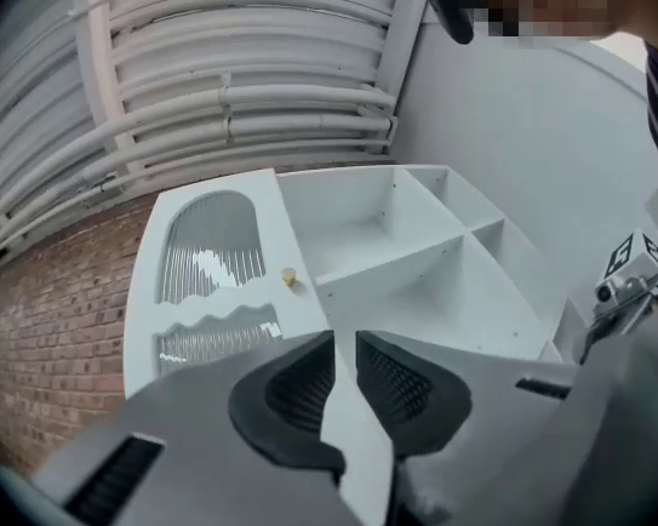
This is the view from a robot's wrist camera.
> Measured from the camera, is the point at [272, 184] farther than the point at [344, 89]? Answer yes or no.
no
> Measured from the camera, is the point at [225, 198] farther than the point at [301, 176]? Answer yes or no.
no
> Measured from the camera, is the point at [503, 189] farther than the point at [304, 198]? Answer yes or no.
yes
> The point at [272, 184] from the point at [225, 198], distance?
111 millimetres
